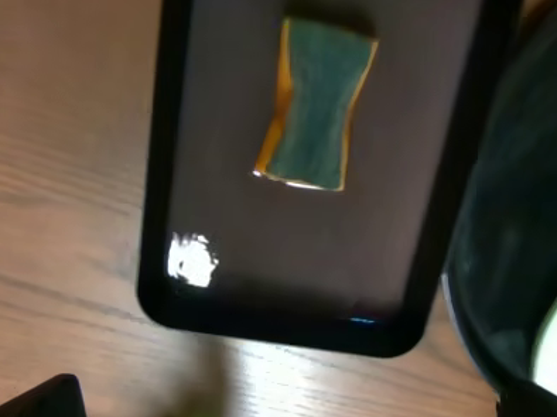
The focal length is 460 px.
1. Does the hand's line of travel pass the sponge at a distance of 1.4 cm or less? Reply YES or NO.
NO
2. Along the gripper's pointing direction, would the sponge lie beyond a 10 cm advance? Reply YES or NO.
YES
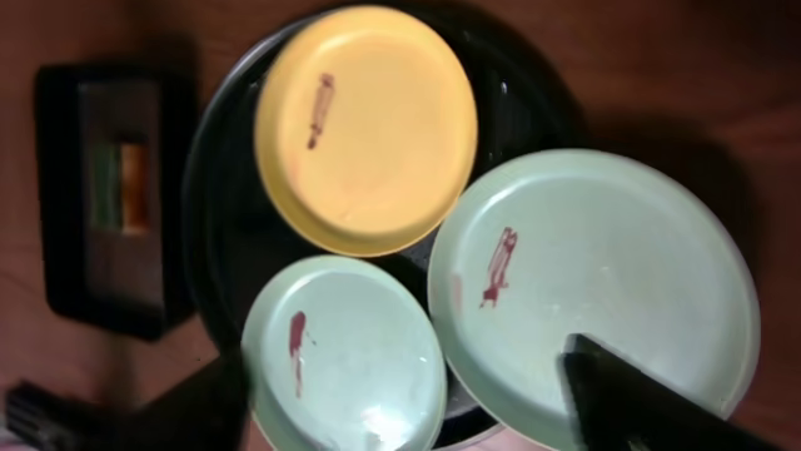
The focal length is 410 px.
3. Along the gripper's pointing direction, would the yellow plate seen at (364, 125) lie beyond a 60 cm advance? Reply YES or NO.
NO
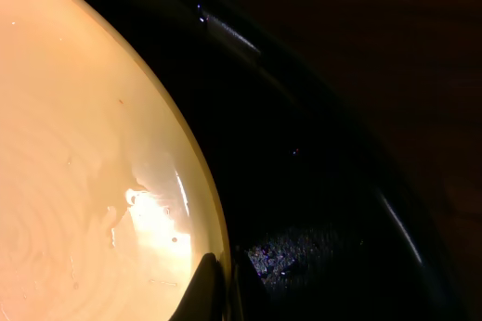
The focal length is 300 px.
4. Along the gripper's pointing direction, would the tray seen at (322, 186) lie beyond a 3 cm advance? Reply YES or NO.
NO
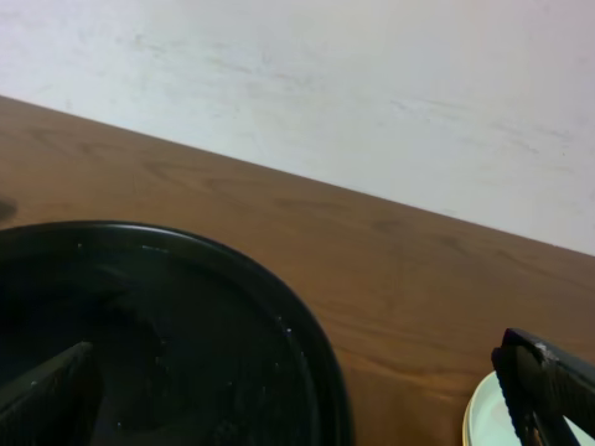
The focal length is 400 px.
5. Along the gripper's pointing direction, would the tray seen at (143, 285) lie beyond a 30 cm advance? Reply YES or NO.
NO
